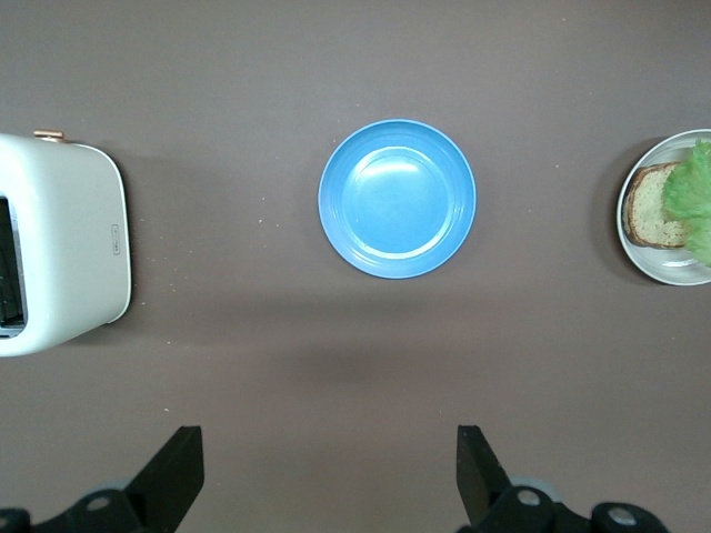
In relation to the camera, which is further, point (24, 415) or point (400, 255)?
point (24, 415)

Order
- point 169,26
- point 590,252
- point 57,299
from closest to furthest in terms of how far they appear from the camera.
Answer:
point 57,299 < point 169,26 < point 590,252

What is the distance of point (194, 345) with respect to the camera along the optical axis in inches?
23.66

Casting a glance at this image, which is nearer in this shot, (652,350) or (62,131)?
(62,131)

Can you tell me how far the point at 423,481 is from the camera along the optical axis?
0.635 m

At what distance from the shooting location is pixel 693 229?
21.07 inches

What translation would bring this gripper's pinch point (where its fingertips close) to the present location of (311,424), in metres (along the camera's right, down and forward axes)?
(-0.058, 0.160, 0.456)

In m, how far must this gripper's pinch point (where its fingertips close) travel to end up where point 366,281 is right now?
0.425

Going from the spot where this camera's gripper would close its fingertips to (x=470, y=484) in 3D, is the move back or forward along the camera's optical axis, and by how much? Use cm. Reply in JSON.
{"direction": "back", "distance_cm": 3.1}

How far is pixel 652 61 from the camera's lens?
1.778 feet

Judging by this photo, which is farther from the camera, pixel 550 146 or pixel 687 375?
pixel 687 375

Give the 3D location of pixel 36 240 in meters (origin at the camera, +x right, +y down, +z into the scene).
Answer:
(-0.313, -0.030, 0.413)

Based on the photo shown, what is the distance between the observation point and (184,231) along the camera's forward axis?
57.5 centimetres

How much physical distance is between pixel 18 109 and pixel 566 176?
714 millimetres

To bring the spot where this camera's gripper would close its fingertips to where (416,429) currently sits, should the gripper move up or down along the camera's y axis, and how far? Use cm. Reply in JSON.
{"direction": "down", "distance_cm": 16.6}

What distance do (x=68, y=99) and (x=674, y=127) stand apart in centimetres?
78.3

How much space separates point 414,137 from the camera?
21.36 inches

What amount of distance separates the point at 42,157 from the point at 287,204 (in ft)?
0.868

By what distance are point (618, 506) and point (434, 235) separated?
0.482 metres

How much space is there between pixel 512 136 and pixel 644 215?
20.0 cm

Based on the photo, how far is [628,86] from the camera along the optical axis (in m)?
0.547

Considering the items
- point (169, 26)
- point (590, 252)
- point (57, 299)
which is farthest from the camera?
point (590, 252)

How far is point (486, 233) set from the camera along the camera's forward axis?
57.6cm

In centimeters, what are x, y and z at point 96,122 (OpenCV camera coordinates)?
(-33.9, -19.2, 55.0)

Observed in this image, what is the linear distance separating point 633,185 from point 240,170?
51.0cm

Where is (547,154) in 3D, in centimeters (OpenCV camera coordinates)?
(24.6, -15.2, 56.0)

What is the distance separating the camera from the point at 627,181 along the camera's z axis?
0.551 meters
